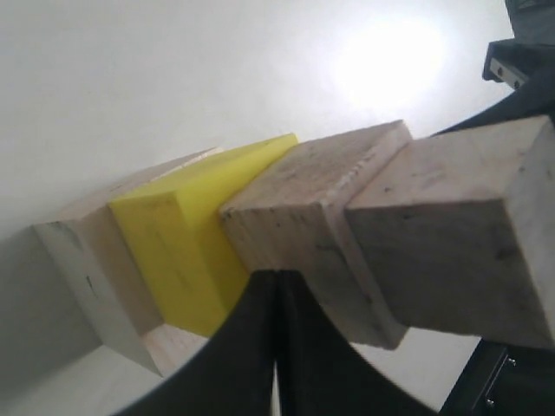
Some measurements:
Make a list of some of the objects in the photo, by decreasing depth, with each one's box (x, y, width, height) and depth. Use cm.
1. wooden block: [36, 149, 182, 226]; 17.7 cm
2. yellow block: [110, 134, 187, 202]; 14.5 cm
3. wooden block: [220, 122, 190, 226]; 11.2 cm
4. wooden block: [346, 117, 209, 231]; 8.7 cm

